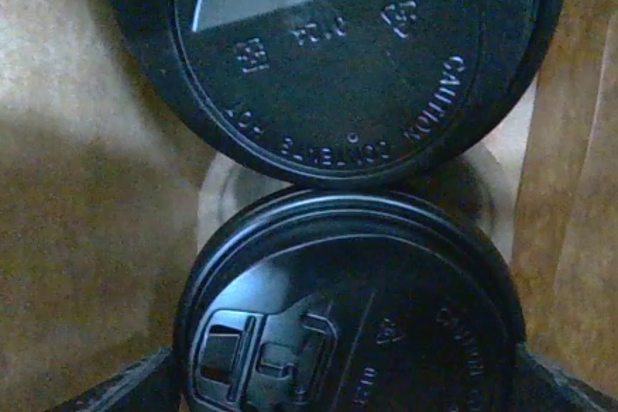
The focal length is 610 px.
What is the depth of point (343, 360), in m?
0.14
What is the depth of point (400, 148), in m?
0.13
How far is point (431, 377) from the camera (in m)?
0.14
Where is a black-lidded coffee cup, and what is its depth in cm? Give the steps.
Pixel: (353, 357)
Opposite edges: (175, 343), (515, 352)
Size in pixels = sqrt((515 - 175)^2 + (352 - 343)^2) = 340 px
Physical size: about 7.9 cm
Depth = focal length * physical size / size in pixels = 610 * 7.9 / 340 = 14.2 cm
